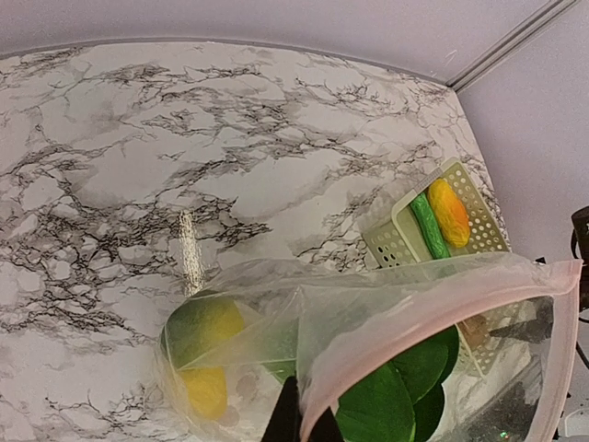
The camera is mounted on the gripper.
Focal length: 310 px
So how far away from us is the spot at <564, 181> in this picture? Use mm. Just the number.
496
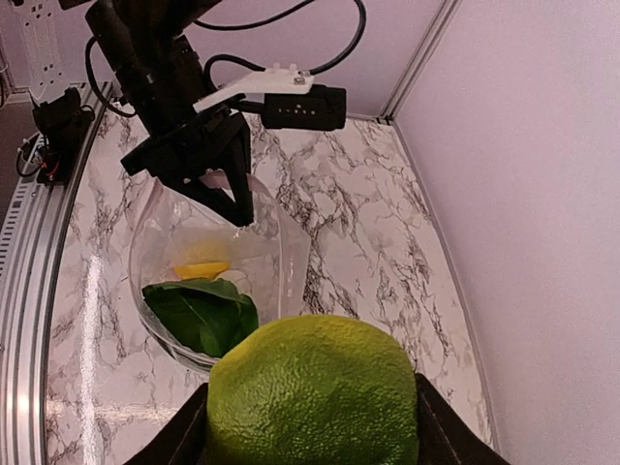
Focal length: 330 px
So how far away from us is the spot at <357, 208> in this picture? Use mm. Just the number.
641
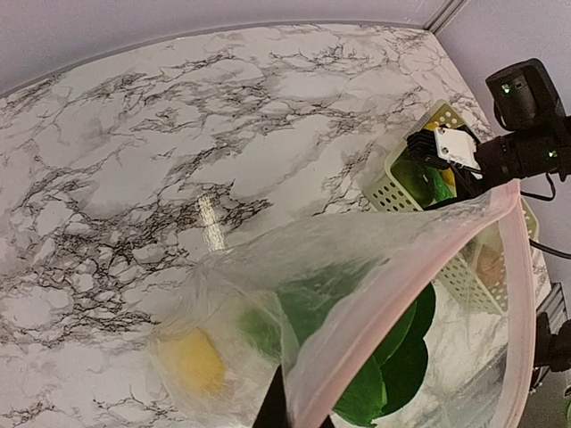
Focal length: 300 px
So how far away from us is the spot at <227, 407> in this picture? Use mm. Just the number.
297
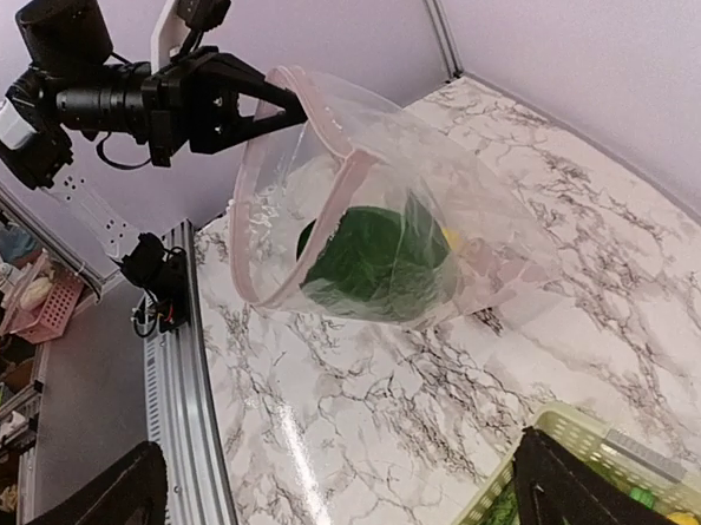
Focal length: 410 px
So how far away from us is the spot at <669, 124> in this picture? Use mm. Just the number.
403
